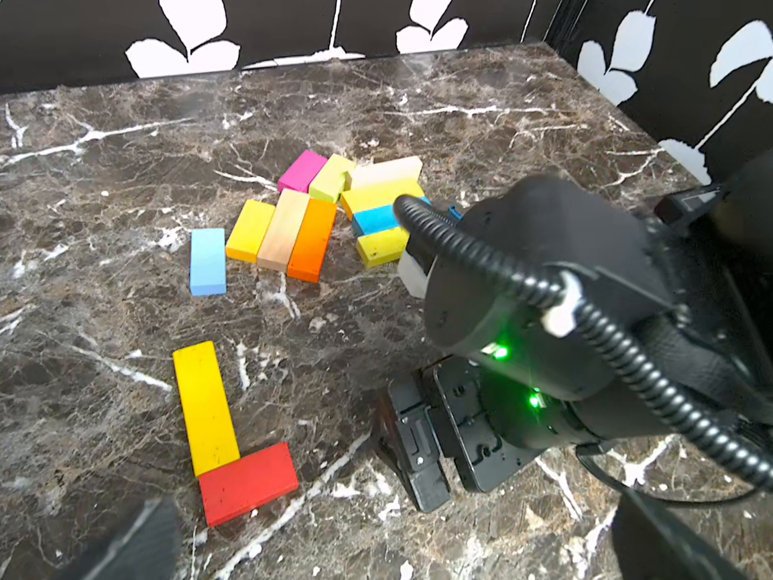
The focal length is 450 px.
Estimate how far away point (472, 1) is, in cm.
75.4
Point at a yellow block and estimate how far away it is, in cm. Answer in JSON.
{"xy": [214, 447], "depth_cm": 30.9}
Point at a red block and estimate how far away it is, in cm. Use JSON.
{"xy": [259, 478], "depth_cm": 30.3}
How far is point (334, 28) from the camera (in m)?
0.67
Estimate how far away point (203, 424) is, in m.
0.32
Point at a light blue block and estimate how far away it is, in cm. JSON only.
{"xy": [205, 238], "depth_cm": 41.3}
